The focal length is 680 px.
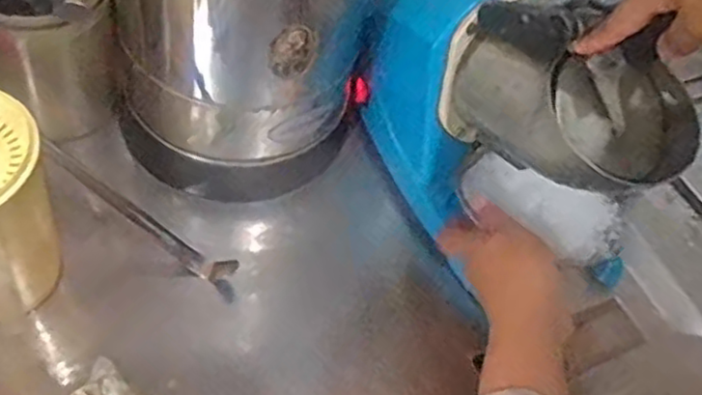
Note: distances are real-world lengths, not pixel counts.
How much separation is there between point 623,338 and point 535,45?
287 mm

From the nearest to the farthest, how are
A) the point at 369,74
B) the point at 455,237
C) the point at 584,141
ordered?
1. the point at 584,141
2. the point at 455,237
3. the point at 369,74

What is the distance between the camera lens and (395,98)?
2.117ft

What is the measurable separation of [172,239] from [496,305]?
0.893 ft

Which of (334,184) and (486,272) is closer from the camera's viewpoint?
(486,272)

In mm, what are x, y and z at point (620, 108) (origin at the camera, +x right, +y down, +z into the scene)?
(193, -65, 515)

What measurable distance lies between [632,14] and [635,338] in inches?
12.64

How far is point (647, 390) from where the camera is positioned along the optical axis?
624 mm

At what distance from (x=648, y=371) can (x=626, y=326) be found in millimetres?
39

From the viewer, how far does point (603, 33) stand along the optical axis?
0.468 m

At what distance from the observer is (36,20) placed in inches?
20.22

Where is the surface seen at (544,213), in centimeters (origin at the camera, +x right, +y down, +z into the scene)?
(15.9, 1.2, 59.4)

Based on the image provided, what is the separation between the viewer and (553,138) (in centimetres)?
49.5

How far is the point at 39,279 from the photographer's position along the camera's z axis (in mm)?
540

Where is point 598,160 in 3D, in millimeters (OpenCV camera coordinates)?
(171, -27, 500)

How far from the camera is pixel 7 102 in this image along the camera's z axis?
1.494 ft

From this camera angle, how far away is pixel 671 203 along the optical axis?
0.713m

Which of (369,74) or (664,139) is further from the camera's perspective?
(369,74)

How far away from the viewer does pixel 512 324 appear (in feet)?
1.542

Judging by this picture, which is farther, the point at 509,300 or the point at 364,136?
the point at 364,136

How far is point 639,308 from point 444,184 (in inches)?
8.09

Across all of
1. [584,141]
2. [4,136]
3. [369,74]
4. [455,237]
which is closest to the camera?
[4,136]

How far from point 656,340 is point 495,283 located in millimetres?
228
